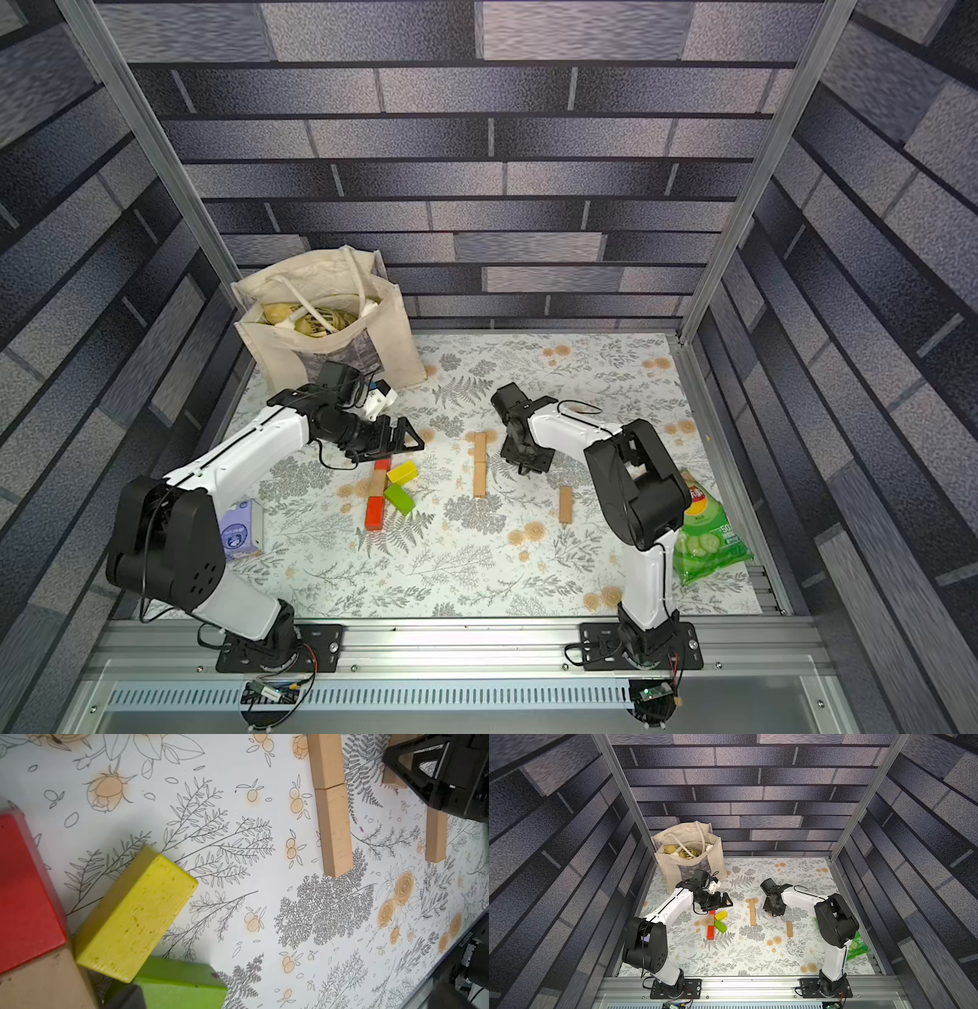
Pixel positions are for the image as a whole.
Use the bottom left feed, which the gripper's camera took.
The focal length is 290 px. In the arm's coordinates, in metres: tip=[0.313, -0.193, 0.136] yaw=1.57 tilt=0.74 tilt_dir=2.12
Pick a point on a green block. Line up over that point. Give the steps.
Green block: at (177, 996)
Where the gripper would land: (185, 914)
Error right in the image ≈ -0.006 m
Error up in the image ≈ -0.045 m
Image right, in the arm's axes = (cos(yaw), sin(yaw)) = (cos(1.57), sin(1.57)) = (0.001, 1.000)
Image up, in the arm's axes = (-sin(yaw), cos(yaw)) = (-1.000, 0.001)
Move = error right × image right + error up × image up = -0.006 × (0.001, 1.000) + (-0.045) × (-1.000, 0.001) = (0.045, -0.006) m
Goal = tip + move = (0.313, -0.193) + (0.045, -0.006) = (0.358, -0.199) m
Length of the move = √(0.045² + (-0.006)²) = 0.045 m
Lined up already (within 0.02 m)? 0.045 ≥ 0.02, so no
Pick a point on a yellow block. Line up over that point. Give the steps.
Yellow block: at (136, 907)
Where the gripper would land: (185, 914)
Error right in the image ≈ -0.025 m
Error up in the image ≈ 0.009 m
Image right, in the arm's axes = (cos(yaw), sin(yaw)) = (cos(1.57), sin(1.57)) = (0.001, 1.000)
Image up, in the arm's axes = (-sin(yaw), cos(yaw)) = (-1.000, 0.001)
Move = error right × image right + error up × image up = -0.025 × (0.001, 1.000) + 0.009 × (-1.000, 0.001) = (-0.009, -0.025) m
Goal = tip + move = (0.313, -0.193) + (-0.009, -0.025) = (0.304, -0.218) m
Length of the move = √((-0.009)² + (-0.025)²) = 0.027 m
Lined up already (within 0.02 m)? 0.027 ≥ 0.02, so no
